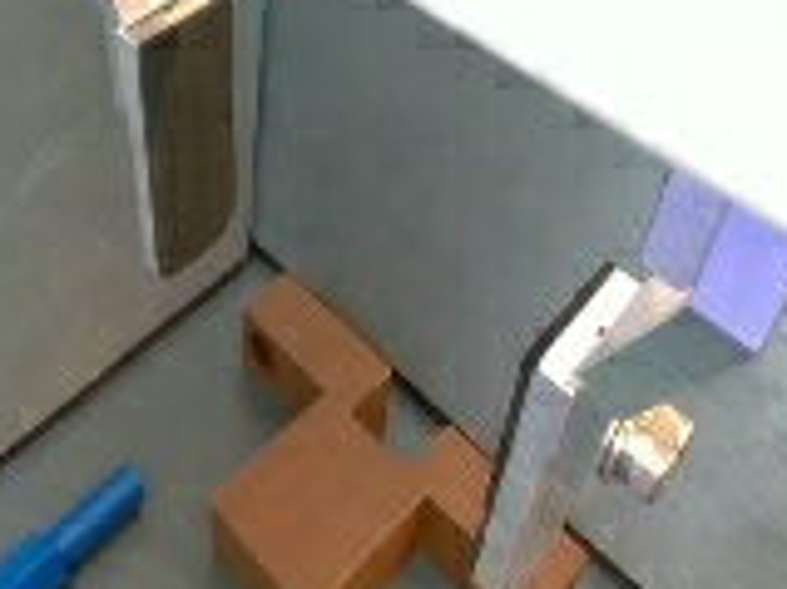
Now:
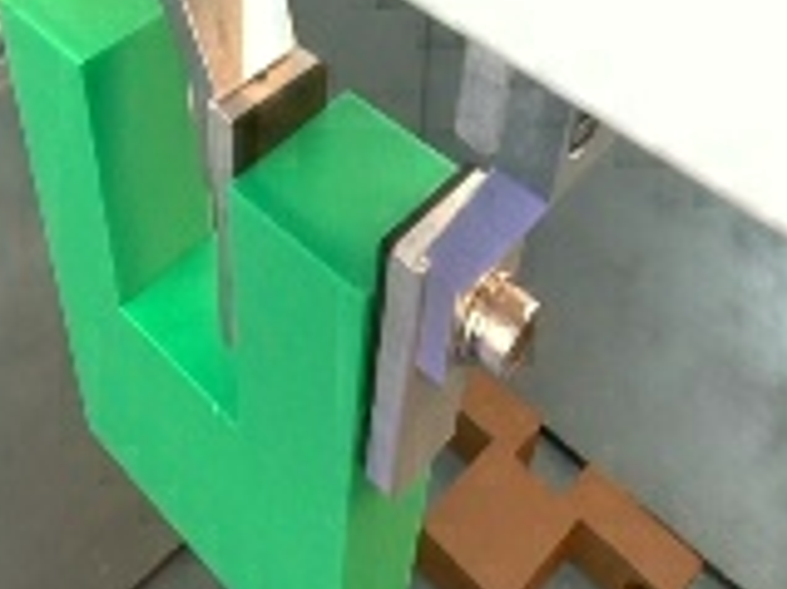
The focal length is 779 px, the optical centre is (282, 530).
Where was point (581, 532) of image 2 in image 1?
[430, 513]
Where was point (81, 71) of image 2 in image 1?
out of view
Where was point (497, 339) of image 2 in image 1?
moved
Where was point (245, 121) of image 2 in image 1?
moved
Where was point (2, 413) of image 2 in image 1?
out of view
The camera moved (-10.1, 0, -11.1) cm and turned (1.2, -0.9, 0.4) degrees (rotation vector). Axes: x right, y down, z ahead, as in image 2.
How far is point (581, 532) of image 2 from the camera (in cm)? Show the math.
In image 1: (430, 513)
Lens distortion: small
With the camera's turn undone = (430, 513) rotated by (-1.2, 0.9, -0.4) degrees = (443, 528)
Disparity in x = 443 − 581 = -138 px
Pixels from centre = 443 − 282 = 161 px
Depth = (focal length × move right − pixels from centre × move ahead) ÷ disparity = (779 × (-10.1) − 161 × (-11.1)) ÷ (-138) = (-7867.9 − (-1787.1)) ÷ (-138) = -6080.8 ÷ (-138) = 44.1 cm
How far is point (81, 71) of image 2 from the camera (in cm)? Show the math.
In image 1: out of view, so can't triangulate
Estimated depth ≈ 15.7 cm
